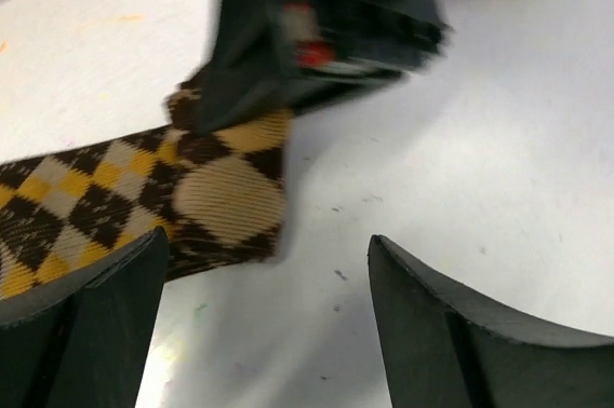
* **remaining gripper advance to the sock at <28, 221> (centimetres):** 2.7
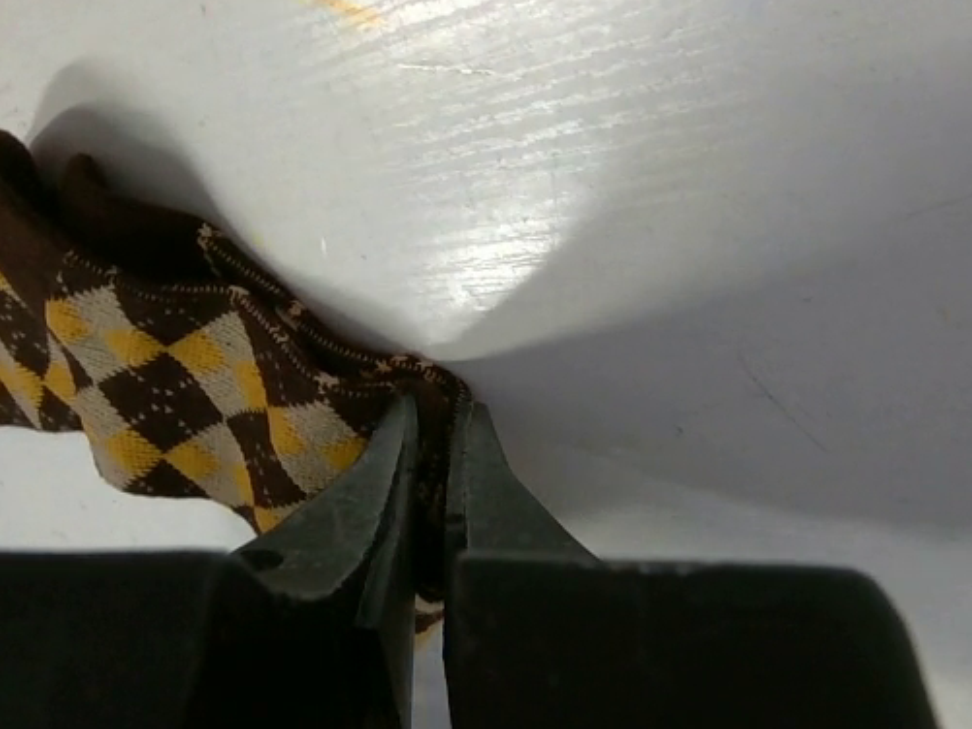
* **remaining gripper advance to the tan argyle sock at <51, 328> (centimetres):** 2.8
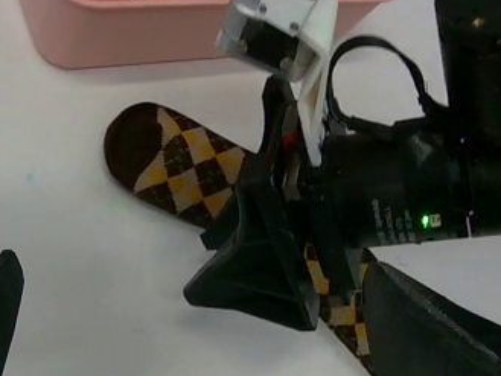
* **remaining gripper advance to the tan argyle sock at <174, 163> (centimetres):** 20.5
